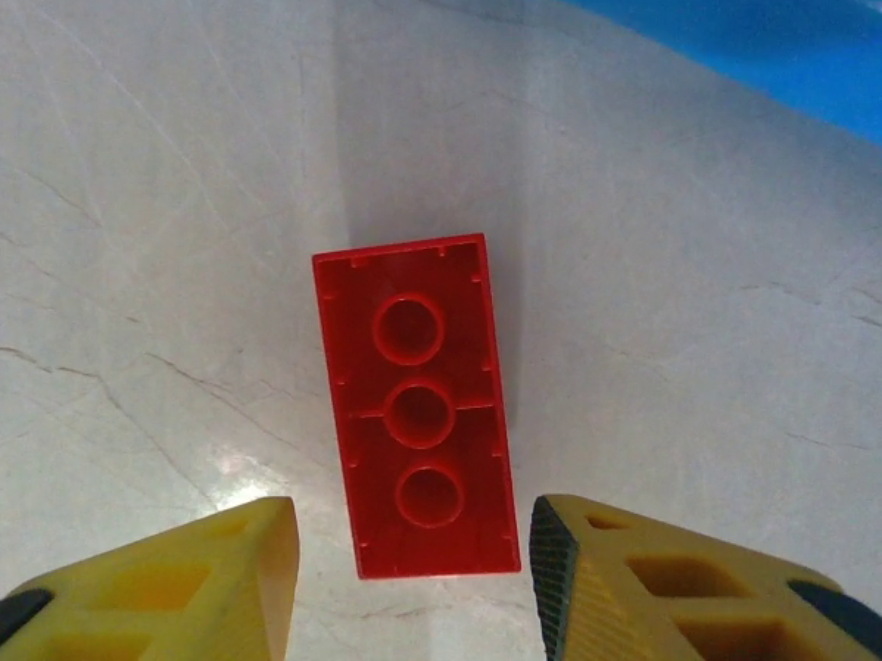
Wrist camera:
**What planar nudge makes the fingers point straight at the red lego?**
Right by 0.1 inches, then up by 0.3 inches

**how far ahead along the gripper direction is the red lego
a. 5.1 inches
b. 0.9 inches
c. 1.6 inches
d. 2.8 inches**
b

